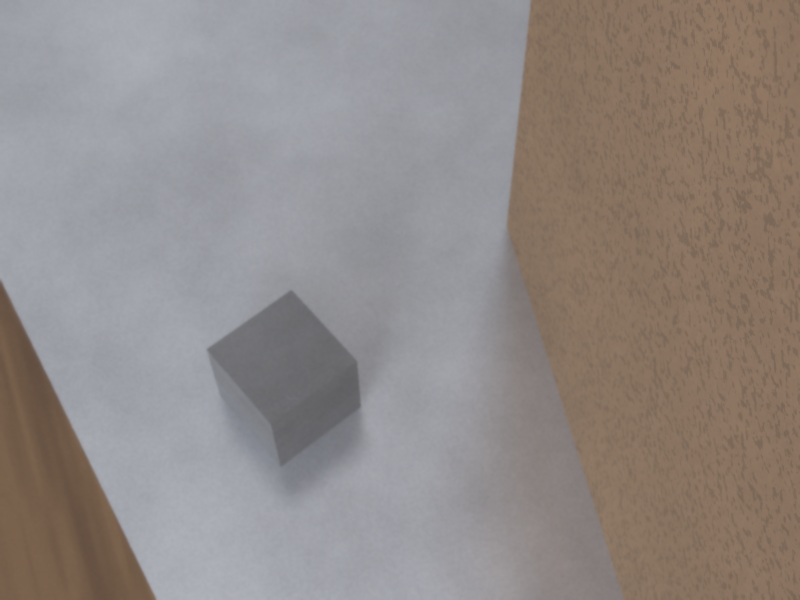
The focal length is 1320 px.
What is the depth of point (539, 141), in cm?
29.1
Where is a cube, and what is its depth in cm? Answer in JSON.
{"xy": [286, 377], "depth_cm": 29.9}
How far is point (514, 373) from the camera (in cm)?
32.6
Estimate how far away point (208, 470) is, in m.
0.31
